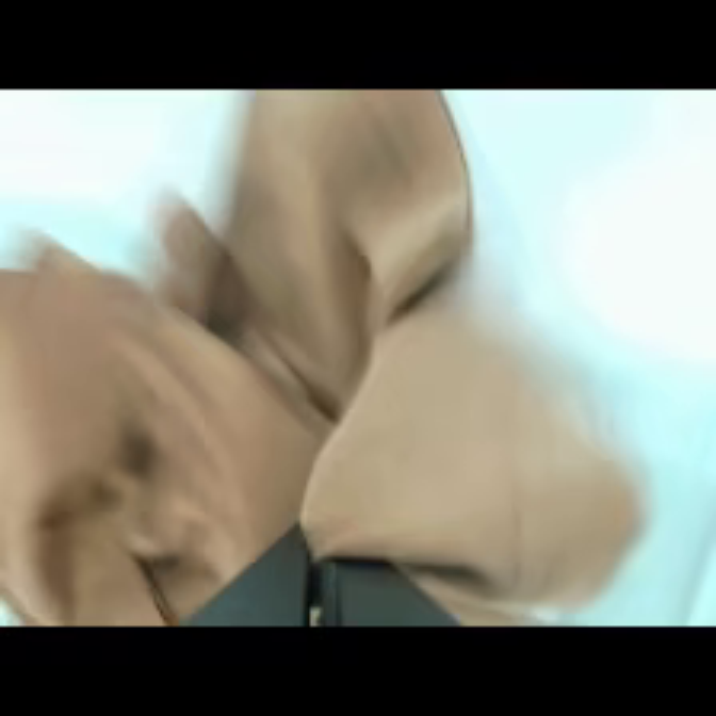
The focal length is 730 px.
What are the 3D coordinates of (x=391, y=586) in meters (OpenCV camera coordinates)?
(0.016, 0.038, 0.146)

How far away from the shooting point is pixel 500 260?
10.16 inches

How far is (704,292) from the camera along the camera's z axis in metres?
0.23

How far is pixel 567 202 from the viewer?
24.5 cm

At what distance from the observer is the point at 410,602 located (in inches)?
5.50

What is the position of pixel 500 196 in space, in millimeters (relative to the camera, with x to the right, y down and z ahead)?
(66, -71, 257)

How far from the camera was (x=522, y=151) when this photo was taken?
250mm

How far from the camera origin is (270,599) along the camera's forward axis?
0.460 ft

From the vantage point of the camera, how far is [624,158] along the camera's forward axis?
234 mm

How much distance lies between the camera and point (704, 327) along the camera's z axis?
232 mm

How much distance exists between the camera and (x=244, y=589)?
0.14 m
